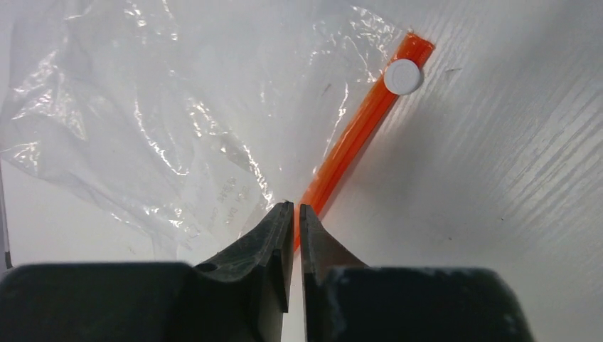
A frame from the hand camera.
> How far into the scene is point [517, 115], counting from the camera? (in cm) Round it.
13 cm
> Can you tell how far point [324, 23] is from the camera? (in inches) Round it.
6 in
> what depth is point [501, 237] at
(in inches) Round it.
6 in
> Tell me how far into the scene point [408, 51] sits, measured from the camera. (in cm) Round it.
14 cm
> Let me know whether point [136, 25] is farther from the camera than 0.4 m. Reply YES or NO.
NO
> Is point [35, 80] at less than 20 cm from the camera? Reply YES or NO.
NO
